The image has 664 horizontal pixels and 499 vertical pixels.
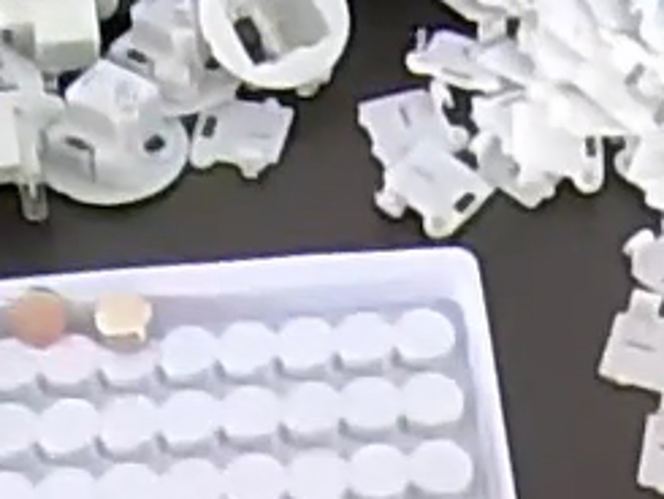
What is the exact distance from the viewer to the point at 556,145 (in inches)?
13.41

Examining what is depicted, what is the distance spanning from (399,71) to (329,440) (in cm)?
10.3

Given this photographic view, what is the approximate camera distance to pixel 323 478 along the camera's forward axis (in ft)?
0.955

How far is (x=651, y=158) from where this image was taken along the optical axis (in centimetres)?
34.2

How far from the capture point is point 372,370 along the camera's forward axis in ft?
1.007

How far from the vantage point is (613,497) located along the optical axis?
0.294 m

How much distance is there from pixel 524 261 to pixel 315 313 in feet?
0.155

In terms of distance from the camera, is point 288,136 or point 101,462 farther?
point 288,136

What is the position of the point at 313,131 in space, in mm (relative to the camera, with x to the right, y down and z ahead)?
(-4, -26, 356)

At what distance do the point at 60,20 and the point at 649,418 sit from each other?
0.156m

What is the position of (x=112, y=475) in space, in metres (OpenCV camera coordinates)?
(-0.041, 0.042, 0.293)

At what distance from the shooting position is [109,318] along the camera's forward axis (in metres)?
0.309

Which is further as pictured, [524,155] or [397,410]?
[524,155]

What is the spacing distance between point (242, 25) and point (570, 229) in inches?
3.42

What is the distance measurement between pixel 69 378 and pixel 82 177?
5.5 cm

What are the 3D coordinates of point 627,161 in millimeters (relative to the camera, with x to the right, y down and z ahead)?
(64, -19, 342)

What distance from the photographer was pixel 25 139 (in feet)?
1.112

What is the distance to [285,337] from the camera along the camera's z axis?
0.311 metres

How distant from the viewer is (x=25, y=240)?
34.8 centimetres

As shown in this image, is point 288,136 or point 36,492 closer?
point 36,492

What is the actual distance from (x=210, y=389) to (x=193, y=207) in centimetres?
5.7
